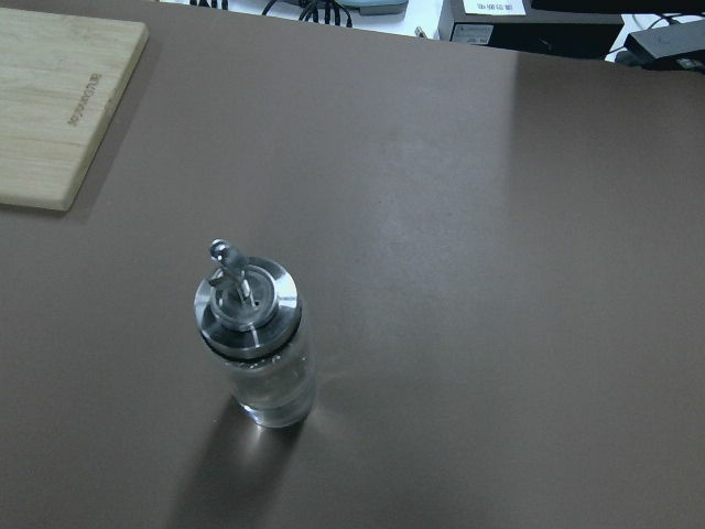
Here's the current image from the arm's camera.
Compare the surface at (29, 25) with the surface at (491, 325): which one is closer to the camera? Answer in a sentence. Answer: Of the surface at (29, 25) and the surface at (491, 325), the one in front from the camera's view is the surface at (491, 325).
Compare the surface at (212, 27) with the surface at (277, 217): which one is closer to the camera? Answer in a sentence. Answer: Of the surface at (212, 27) and the surface at (277, 217), the one in front from the camera's view is the surface at (277, 217).
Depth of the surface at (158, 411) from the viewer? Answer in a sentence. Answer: In camera coordinates, the surface at (158, 411) has a depth of 39.0 cm.
